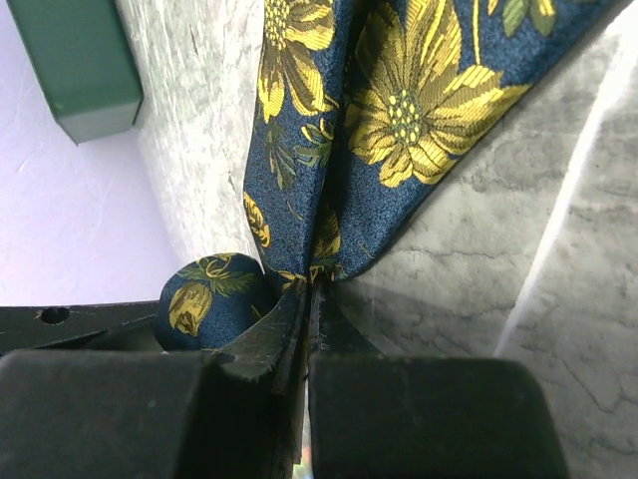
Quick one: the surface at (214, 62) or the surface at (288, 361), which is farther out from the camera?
surface at (214, 62)
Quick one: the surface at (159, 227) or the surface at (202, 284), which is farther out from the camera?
surface at (159, 227)
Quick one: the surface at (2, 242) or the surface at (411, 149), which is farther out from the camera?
surface at (2, 242)
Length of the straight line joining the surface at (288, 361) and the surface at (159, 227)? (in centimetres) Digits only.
71.0
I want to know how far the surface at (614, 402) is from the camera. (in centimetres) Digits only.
6.4
